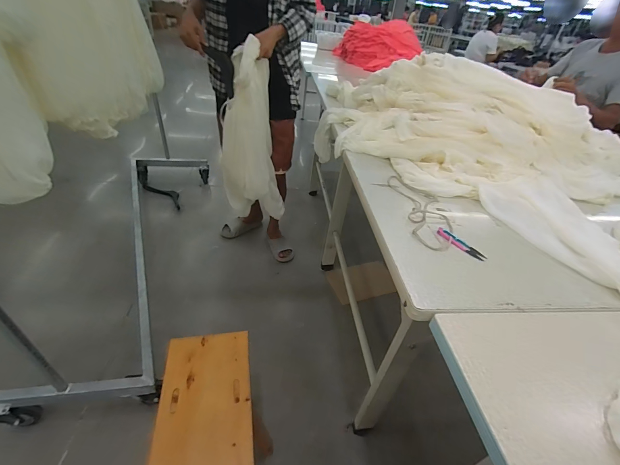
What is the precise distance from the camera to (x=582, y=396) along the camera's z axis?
0.378 metres

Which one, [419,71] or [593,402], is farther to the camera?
[419,71]

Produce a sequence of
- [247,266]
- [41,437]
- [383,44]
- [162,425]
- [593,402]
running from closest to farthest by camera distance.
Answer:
[593,402]
[162,425]
[41,437]
[247,266]
[383,44]

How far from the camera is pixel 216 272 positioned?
1.440 m

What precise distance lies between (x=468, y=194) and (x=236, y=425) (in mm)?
749

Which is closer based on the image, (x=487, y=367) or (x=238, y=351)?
(x=487, y=367)

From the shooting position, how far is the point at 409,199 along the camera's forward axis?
2.348 feet

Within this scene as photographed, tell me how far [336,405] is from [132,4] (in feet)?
4.472

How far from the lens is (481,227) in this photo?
65.0 centimetres

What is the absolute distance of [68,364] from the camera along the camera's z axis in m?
0.968

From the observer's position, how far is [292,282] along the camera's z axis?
1.464m

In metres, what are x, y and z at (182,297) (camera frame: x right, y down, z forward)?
(-0.531, 0.271, 1.240)

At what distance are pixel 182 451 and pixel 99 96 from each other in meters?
0.777

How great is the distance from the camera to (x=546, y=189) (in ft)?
2.534

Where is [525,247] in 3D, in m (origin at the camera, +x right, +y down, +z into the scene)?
(0.436, 0.030, 0.604)

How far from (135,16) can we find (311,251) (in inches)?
45.19

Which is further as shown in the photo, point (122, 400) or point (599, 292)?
point (122, 400)

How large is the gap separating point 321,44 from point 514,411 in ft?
8.650

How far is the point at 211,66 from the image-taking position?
115.4cm

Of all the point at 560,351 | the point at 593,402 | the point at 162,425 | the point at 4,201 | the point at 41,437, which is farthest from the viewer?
the point at 41,437

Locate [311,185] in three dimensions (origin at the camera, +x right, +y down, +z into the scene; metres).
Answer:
(0.012, -0.318, 2.003)

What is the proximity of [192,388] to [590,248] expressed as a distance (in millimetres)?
868

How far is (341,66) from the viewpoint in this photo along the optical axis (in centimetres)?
211.4
